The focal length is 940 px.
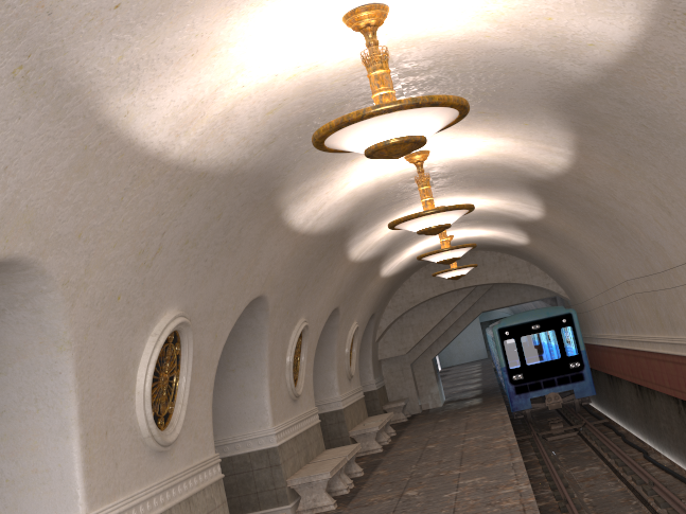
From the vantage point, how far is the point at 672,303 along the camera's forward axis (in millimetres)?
12422

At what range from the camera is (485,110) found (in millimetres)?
8932

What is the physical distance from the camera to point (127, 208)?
253 inches

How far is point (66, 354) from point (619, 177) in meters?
6.20

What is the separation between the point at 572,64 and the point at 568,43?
1.49ft

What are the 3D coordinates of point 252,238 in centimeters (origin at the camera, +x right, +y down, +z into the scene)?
(-92, -18, 961)

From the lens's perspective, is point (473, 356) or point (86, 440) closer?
point (86, 440)

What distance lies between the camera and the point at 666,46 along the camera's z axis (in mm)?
5934

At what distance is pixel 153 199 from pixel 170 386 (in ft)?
8.86

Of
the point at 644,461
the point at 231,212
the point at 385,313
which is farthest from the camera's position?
the point at 385,313

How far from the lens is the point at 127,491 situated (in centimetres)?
744

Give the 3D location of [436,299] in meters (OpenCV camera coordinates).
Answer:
(2.56, 1.16, 25.77)

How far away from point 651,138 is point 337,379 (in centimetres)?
1140

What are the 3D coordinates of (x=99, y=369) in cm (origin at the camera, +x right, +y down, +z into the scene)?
(-179, 83, 696)

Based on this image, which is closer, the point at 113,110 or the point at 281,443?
the point at 113,110

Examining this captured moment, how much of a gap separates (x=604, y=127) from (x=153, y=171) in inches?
167

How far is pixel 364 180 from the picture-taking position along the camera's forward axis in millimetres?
11086

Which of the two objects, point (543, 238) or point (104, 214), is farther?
point (543, 238)

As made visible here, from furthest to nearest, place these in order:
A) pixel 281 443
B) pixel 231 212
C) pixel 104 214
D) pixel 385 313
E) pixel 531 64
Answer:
pixel 385 313, pixel 281 443, pixel 231 212, pixel 531 64, pixel 104 214

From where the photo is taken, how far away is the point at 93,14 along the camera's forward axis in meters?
4.42

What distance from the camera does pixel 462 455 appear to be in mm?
15140

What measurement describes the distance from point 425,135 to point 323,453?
10.3 metres

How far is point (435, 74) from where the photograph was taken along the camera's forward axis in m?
7.62
